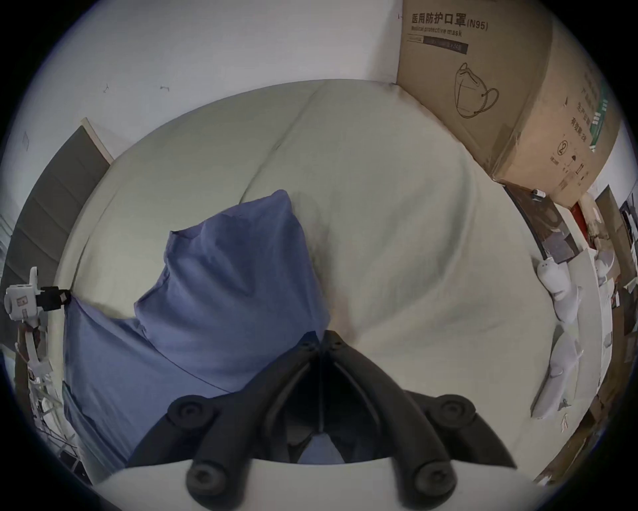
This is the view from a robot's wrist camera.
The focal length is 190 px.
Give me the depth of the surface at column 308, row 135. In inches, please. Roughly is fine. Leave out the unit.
9
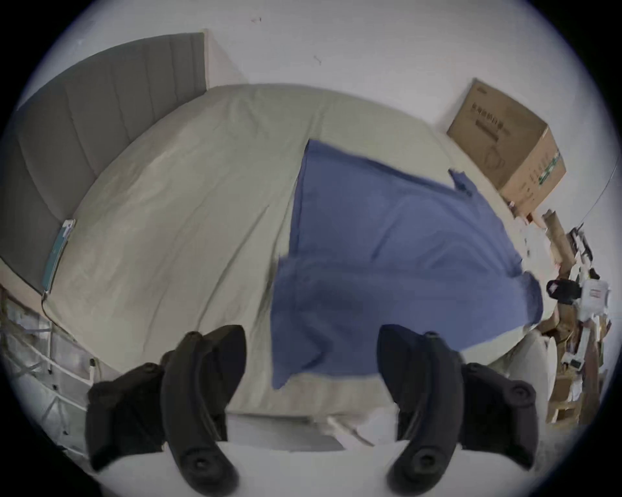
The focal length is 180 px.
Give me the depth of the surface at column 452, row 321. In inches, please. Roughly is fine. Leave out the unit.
7
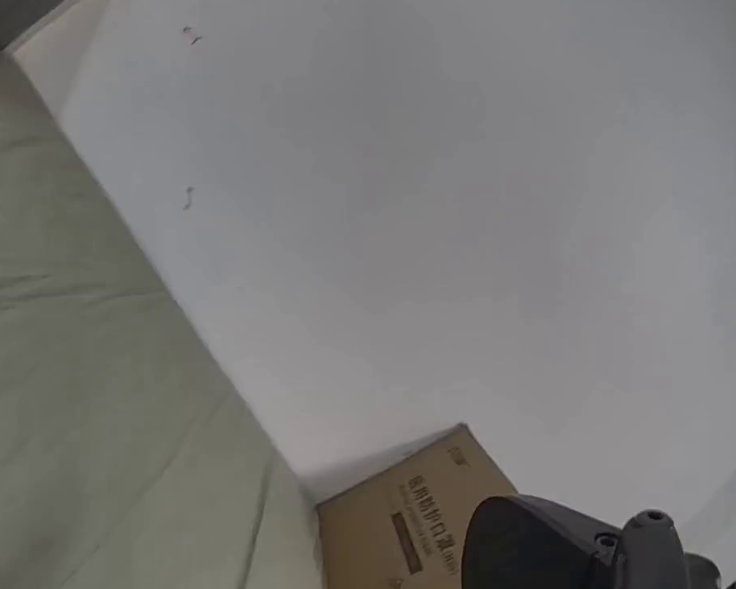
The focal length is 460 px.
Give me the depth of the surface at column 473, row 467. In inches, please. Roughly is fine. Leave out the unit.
45
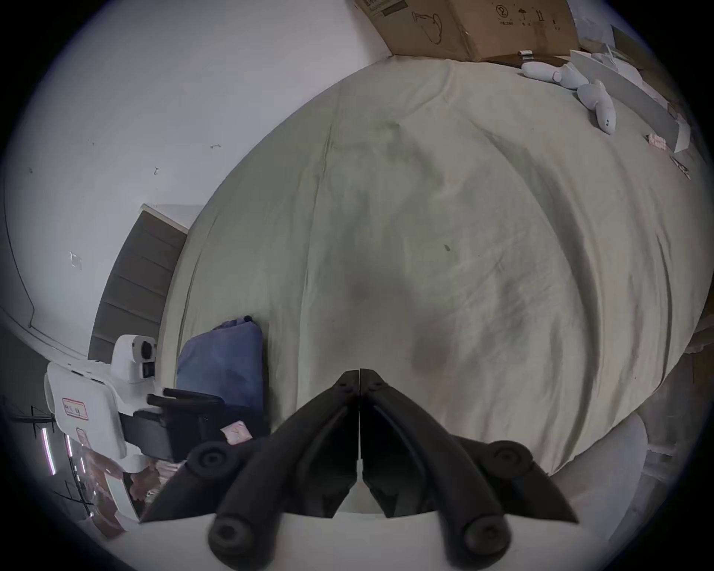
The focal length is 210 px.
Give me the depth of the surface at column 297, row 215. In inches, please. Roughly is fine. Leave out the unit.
11
